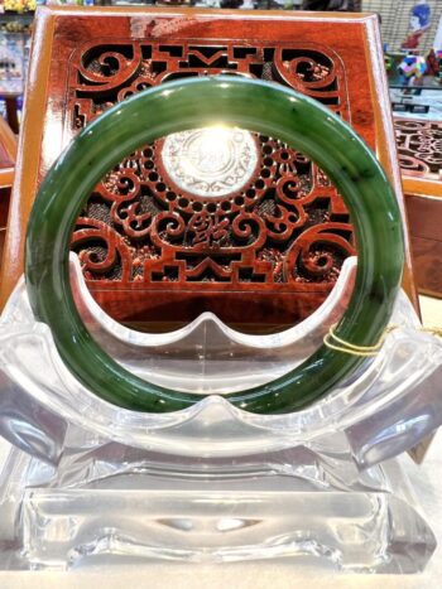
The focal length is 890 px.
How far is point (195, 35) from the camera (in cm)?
24.6
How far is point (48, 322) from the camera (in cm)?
18.9
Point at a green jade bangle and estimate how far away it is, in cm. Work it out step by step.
Pixel: (200, 114)
Endpoints: (29, 246), (400, 220)
Apparent size = sqrt((400 - 29)^2 + (246 - 220)^2) = 372 px
Physical size ≈ 7.7 cm
Depth = focal length * physical size / apparent size = 890 * 7.7 / 372 = 18.4 cm
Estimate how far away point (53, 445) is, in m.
0.183
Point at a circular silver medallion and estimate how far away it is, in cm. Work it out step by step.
Pixel: (210, 160)
Endpoints: (163, 162), (256, 159)
Apparent size = sqrt((256 - 163)^2 + (162 - 159)^2) = 93 px
Physical size ≈ 2.5 cm
Depth = focal length * physical size / apparent size = 890 * 2.5 / 93 = 23.9 cm
